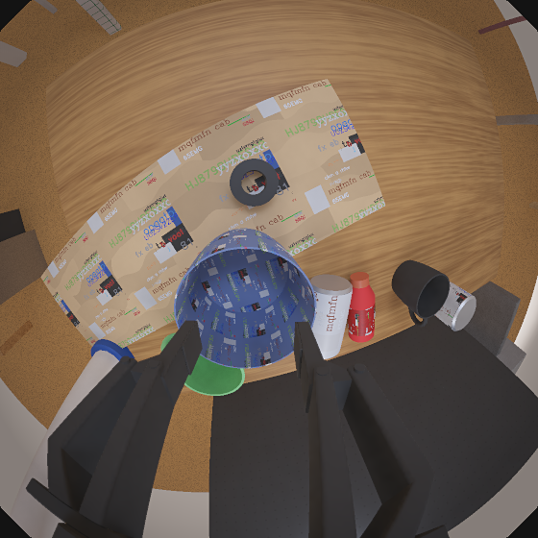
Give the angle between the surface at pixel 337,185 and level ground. 0°
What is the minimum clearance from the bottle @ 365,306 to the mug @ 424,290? 0.052m
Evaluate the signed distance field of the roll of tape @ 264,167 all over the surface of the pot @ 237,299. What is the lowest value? 0.030m
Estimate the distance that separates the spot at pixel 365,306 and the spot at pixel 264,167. 0.247m
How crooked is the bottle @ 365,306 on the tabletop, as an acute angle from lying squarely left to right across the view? 76°
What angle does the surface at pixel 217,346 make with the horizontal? 89°
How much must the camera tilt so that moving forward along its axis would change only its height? 22°
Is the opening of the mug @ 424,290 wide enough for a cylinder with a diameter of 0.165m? No
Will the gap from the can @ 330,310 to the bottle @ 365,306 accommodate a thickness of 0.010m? No
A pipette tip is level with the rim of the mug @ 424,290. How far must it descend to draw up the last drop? 0.077m
